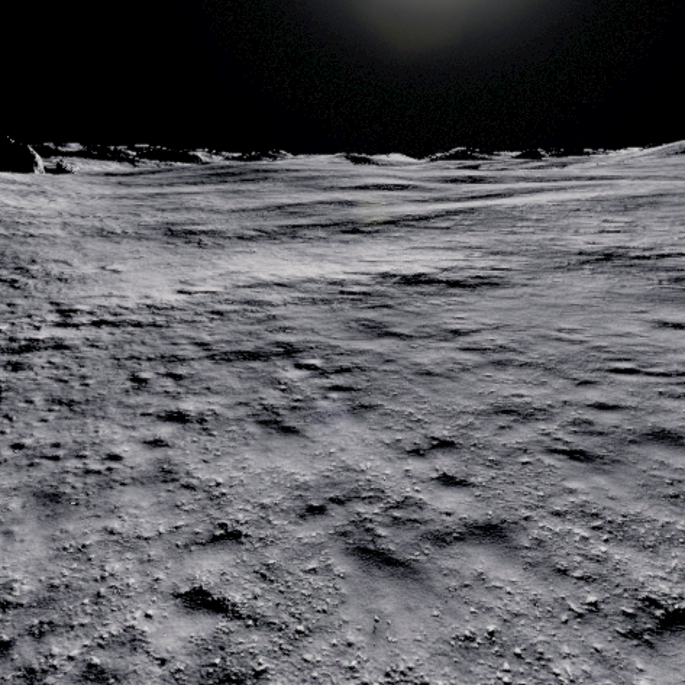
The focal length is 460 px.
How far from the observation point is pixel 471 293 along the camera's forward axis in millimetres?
18239

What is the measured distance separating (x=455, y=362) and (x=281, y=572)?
7.37 meters

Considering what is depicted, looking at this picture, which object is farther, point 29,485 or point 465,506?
point 29,485

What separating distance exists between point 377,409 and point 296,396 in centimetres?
206

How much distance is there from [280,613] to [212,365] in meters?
8.27

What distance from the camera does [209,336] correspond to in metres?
15.6

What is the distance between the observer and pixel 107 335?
1632 cm

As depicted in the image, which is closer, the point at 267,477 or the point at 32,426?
the point at 267,477

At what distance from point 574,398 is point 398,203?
46.3 m

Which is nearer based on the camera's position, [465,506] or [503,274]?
[465,506]

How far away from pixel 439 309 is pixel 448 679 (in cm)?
1272

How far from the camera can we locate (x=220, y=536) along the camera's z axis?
23.9 ft

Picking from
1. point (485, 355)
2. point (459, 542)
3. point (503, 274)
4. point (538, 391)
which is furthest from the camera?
point (503, 274)

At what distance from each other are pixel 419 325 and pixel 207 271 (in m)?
14.5

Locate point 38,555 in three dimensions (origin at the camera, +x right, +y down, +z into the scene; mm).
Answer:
(-4450, 3079, 7248)

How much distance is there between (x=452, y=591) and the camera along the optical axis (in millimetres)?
6118

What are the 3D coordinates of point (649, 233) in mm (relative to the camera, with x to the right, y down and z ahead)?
(16510, -5890, 23998)

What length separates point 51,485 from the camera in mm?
8740

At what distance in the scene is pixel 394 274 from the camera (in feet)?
73.8

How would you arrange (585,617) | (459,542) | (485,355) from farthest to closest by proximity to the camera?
(485,355)
(459,542)
(585,617)

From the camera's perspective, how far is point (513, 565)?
20.9 feet

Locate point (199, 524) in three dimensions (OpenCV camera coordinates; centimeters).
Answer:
(-221, 279, 755)

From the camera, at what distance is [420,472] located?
825 centimetres
